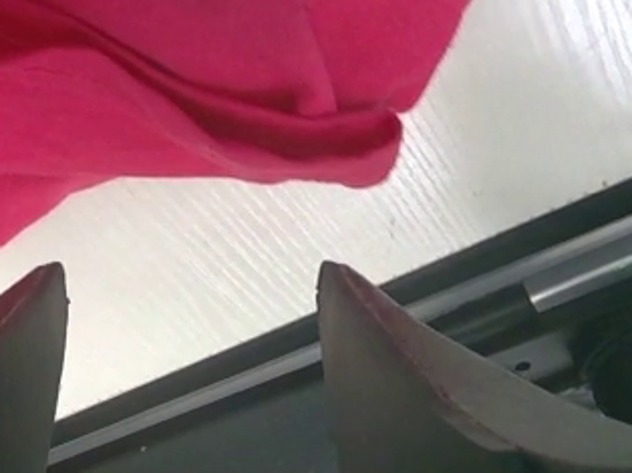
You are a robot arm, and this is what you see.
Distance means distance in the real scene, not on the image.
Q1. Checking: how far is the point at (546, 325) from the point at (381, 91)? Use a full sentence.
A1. The point at (381, 91) lies at a distance from the point at (546, 325) of about 6.2 inches.

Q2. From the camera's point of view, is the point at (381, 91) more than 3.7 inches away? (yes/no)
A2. Yes

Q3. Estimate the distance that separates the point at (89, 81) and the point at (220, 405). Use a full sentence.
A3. In the real scene, the point at (89, 81) and the point at (220, 405) are separated by 7.5 inches, point to point.

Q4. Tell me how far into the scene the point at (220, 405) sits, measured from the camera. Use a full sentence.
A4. The distance between the lens and the point at (220, 405) is 13.6 inches.

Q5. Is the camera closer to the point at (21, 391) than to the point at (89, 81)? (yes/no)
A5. Yes

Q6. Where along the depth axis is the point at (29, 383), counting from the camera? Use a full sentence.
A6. The picture puts the point at (29, 383) at a depth of 4.3 inches.

